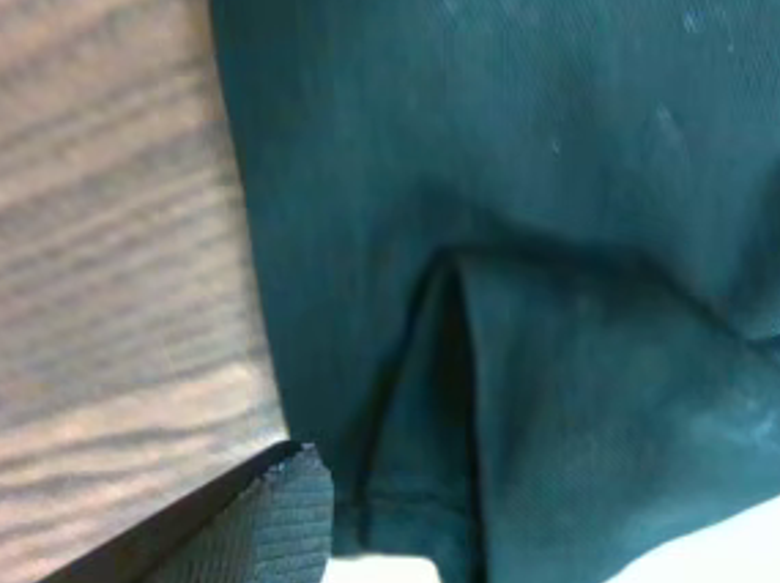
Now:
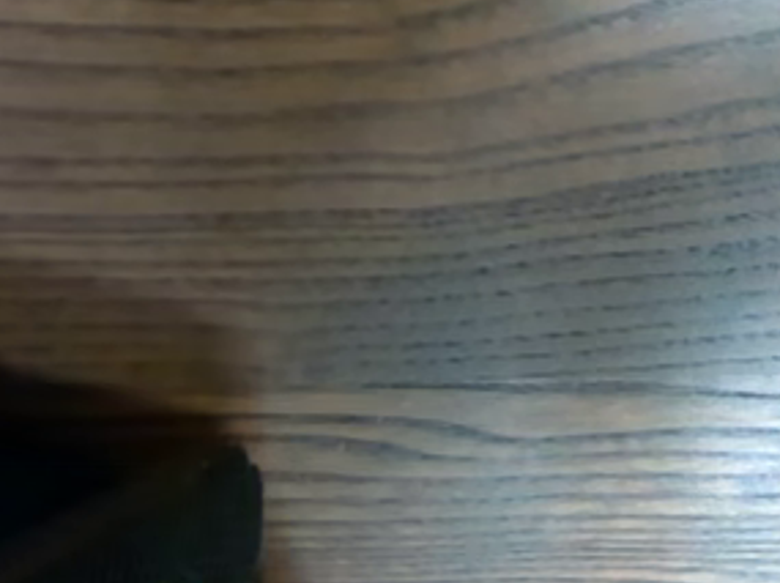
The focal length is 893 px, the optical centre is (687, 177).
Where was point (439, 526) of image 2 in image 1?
hidden
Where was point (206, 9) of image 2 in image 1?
out of view
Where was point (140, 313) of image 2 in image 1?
out of view
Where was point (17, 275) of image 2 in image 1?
out of view
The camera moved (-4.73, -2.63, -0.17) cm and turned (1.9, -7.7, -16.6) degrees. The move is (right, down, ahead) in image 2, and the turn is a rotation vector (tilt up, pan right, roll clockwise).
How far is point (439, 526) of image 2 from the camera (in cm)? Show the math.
Match in image 1: hidden, so can't triangulate
Depth by eye ≈ 19.7 cm
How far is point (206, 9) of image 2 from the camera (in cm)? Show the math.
Match in image 1: out of view, so can't triangulate
Depth by eye ≈ 15.4 cm
